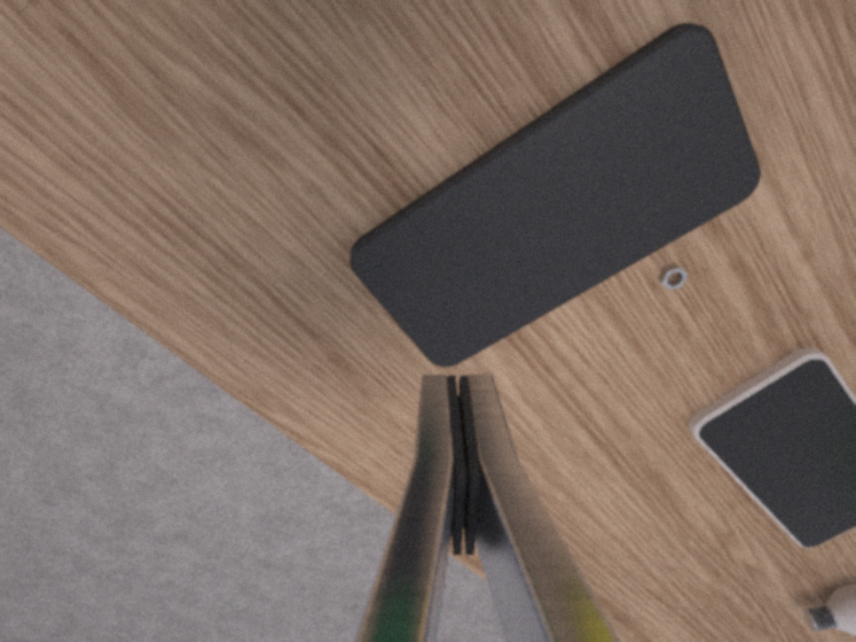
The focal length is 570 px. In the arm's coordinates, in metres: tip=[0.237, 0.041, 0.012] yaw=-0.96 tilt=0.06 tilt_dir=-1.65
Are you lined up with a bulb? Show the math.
Bulb: pixel (835, 611)
Spot straight below the gripper: (430, 247)
Gap right in the image: about 0.266 m
Gap up in the image: about -0.261 m
Image right, in the arm's axes = (cos(yaw), sin(yaw)) = (cos(-0.96), sin(-0.96)) = (0.574, -0.819)
Image up, in the arm's axes = (-sin(yaw), cos(yaw)) = (0.819, 0.574)
Move = gap right * image right + gap up * image up = 0.266 * (0.574, -0.819) + (-0.261) * (0.819, 0.574) = (-0.061, -0.368) m
Target = tip + move = (0.237, 0.041) + (-0.061, -0.368) = (0.176, -0.327) m
Distance to move = sqrt((-0.061)^2 + (-0.368)^2) = 0.373 m
Lined up (within 0.02 m)? 0.373 >= 0.02, so no
